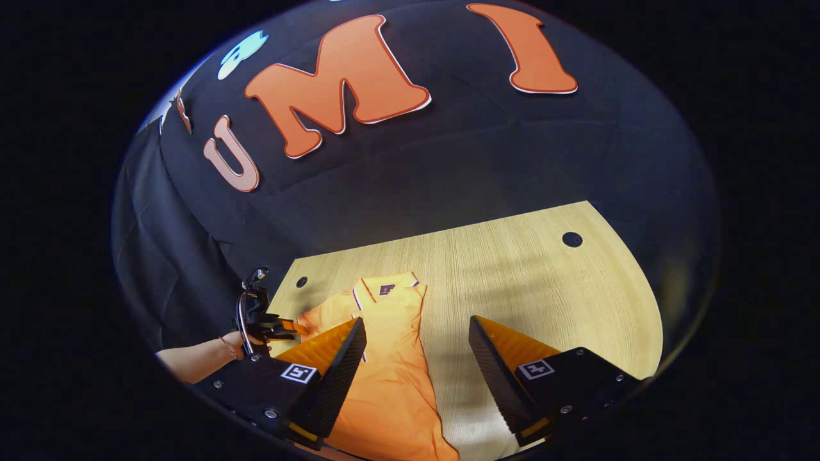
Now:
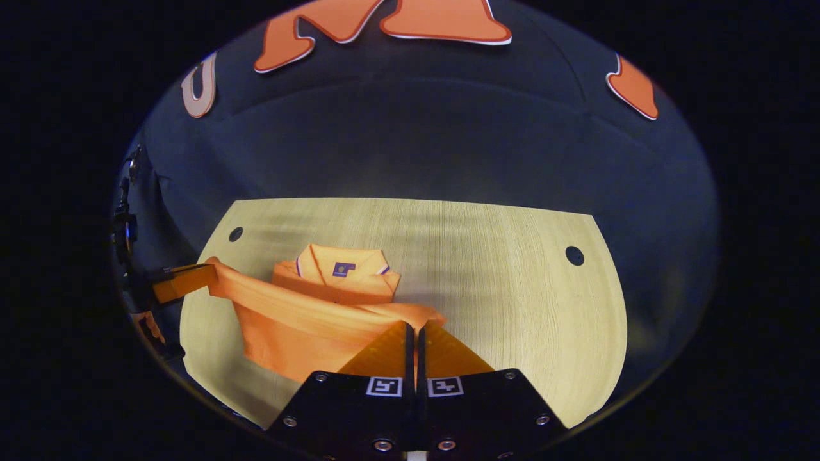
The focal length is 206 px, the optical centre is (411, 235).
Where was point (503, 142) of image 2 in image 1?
[470, 172]
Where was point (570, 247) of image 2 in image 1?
[566, 233]
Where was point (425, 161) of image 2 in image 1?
[426, 202]
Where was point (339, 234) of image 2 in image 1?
[382, 267]
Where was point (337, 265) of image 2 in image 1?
[382, 287]
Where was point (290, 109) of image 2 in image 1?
[323, 186]
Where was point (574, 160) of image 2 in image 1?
[533, 162]
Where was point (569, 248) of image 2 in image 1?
[565, 235]
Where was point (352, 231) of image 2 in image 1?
[390, 264]
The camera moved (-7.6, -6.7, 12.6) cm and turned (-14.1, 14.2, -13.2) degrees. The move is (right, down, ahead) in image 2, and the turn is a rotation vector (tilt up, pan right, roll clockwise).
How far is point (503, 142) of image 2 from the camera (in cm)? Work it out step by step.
Same point in image 1: (470, 172)
Lens distortion: too large to triangulate
Estimated depth ≈ 28.0 cm
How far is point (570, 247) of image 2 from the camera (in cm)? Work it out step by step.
Same point in image 1: (566, 233)
Lens distortion: too large to triangulate
Estimated depth ≈ 35.9 cm
